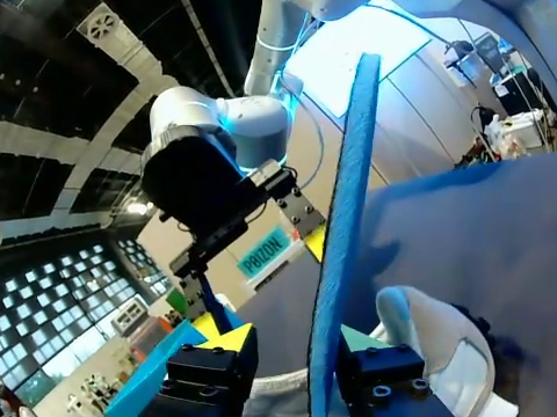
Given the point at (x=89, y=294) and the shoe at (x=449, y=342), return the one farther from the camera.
The point at (x=89, y=294)
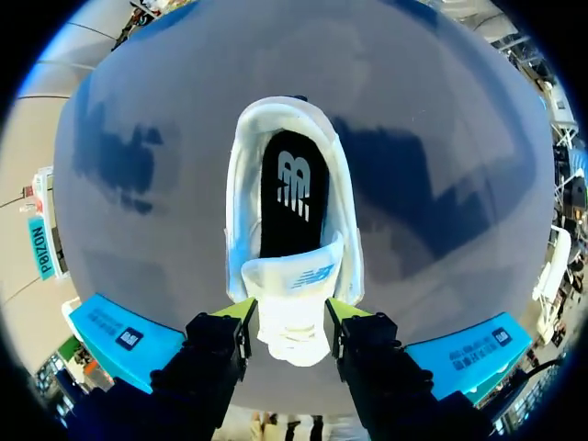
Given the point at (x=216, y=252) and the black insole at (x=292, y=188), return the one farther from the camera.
The point at (x=216, y=252)
